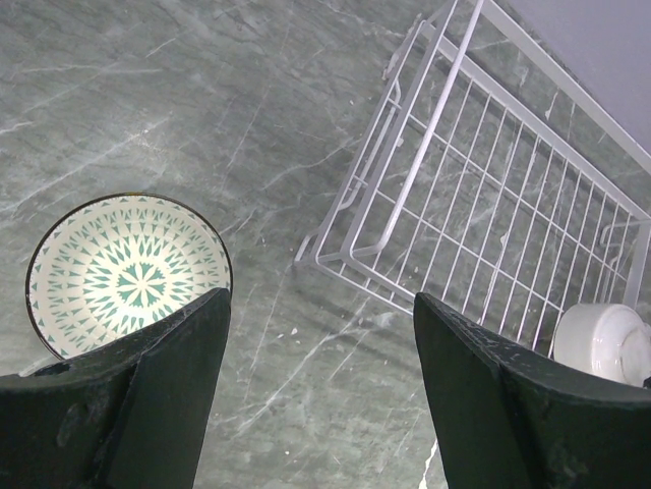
> Would panning the wrist camera slightly left bring the dish rack near (466, 204) nearer the image centre?
no
> If this photo were printed on thin paper and viewed from the printed side, on which side would the dish rack near (466, 204) be: left or right?
right
